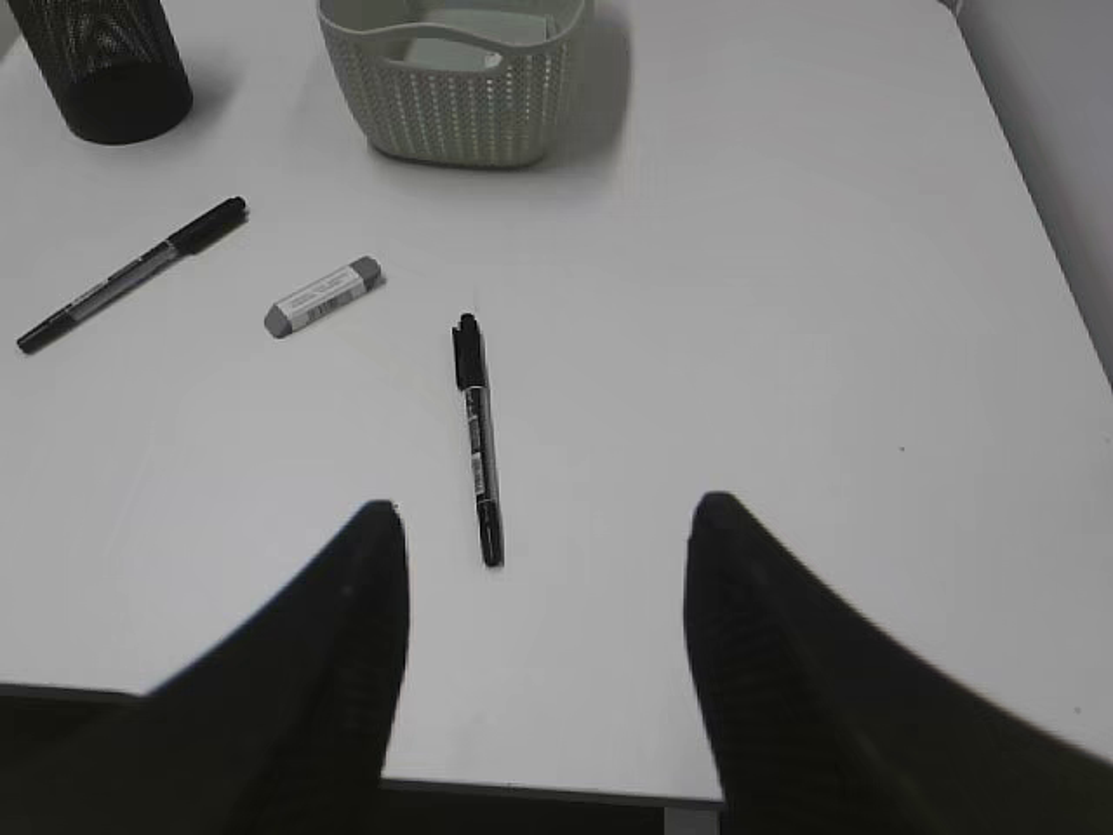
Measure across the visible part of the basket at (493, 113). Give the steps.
Real span ~ 13.4 cm
Edges: (339, 83), (576, 83)
Span in pixels = 576 - 339 = 237 px
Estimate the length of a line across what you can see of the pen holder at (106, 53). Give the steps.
Real span ~ 7.6 cm
Edges: (45, 81), (172, 36)
Span in pixels = sqrt((172 - 45)**2 + (81 - 36)**2) = 135 px
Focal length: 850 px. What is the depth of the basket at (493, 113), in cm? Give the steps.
Distance from the camera = focal length * real span / span in pixels = 850 * 13.4 / 237 = 48.1 cm
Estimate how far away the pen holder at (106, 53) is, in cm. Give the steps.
Distance from the camera = focal length * real span / span in pixels = 850 * 7.6 / 135 = 47.9 cm
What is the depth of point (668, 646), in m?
0.344
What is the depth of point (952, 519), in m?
0.383
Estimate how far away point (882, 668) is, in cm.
7.7
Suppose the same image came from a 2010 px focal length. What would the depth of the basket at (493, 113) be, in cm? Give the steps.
Distance from the camera = focal length * real span / span in pixels = 2010 * 13.4 / 237 = 113.6 cm
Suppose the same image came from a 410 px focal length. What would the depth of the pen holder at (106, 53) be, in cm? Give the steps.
Distance from the camera = focal length * real span / span in pixels = 410 * 7.6 / 135 = 23.1 cm
